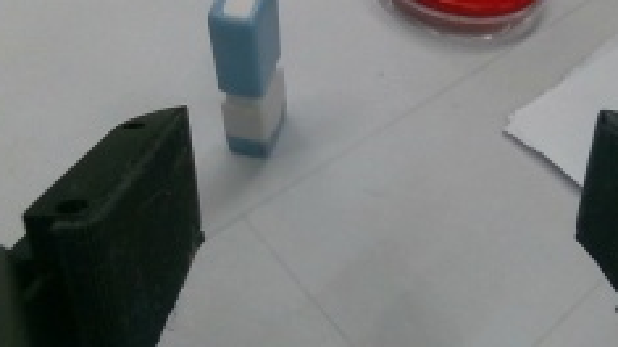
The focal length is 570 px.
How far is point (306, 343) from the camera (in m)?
0.164
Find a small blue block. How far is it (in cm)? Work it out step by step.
Location: (245, 6)
Opposite edges: (211, 35), (277, 35)
Size in pixels = 277 - 211 = 66 px
Real size ≈ 2.0 cm
Distance = focal length · real size / size in pixels = 570 · 2.0 / 66 = 17.3 cm
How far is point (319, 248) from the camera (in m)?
0.182
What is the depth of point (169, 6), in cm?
24.5
